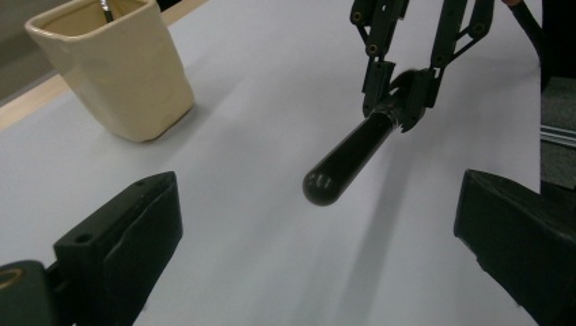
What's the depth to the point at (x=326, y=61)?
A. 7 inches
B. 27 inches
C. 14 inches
C
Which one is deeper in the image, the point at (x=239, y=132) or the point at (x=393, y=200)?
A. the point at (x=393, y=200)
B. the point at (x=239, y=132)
B
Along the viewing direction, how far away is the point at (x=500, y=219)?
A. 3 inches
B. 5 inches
A
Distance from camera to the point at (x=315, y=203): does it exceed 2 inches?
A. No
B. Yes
B
